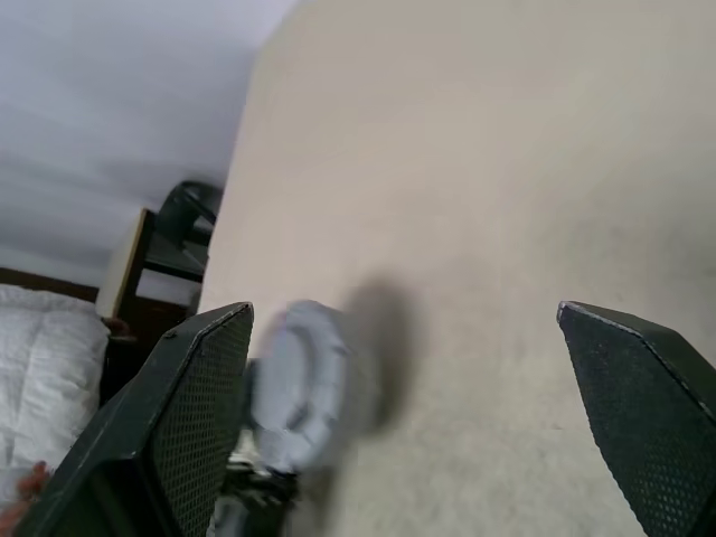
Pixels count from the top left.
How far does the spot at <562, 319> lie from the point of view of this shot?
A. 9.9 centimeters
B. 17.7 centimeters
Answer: A.
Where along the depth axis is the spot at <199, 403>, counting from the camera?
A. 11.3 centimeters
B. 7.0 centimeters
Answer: B.
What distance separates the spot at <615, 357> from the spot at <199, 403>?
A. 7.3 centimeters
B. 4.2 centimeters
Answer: A.
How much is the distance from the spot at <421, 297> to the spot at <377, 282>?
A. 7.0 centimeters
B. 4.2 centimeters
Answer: B.
